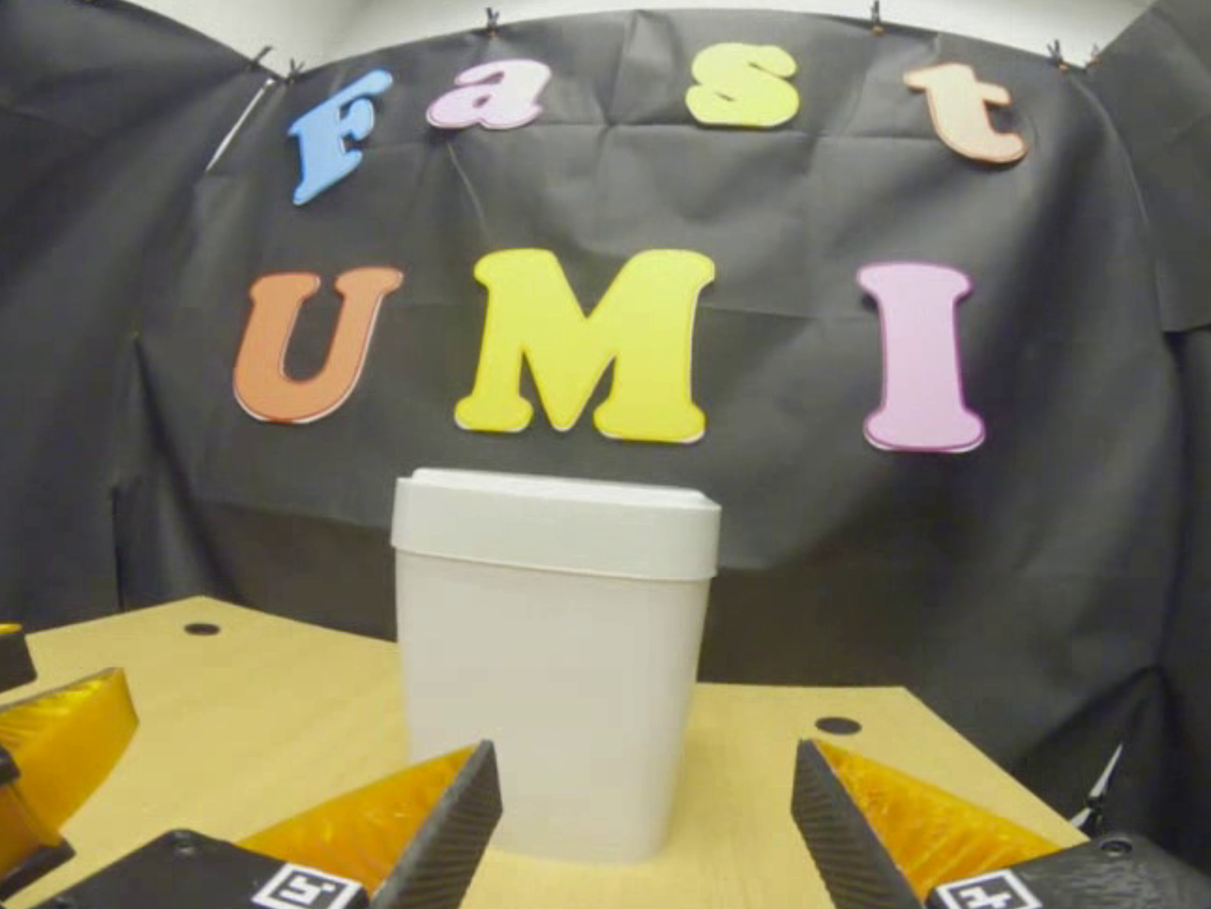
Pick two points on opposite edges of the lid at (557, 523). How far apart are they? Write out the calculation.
Real span ≈ 19.4 cm
Edge pixels: (395, 509), (716, 538)
Span in pixels = √((716 - 395)² + (538 - 509)²) = 322 px
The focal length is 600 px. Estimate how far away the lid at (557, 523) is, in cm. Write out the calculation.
Distance from the camera = focal length · real span / span in pixels = 600 · 19.4 / 322 = 36.1 cm
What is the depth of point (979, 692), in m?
0.745
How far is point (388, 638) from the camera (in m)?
0.816
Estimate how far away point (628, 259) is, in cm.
80.0
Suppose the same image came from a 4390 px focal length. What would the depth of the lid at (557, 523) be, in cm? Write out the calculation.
Distance from the camera = focal length · real span / span in pixels = 4390 · 19.4 / 322 = 264.5 cm
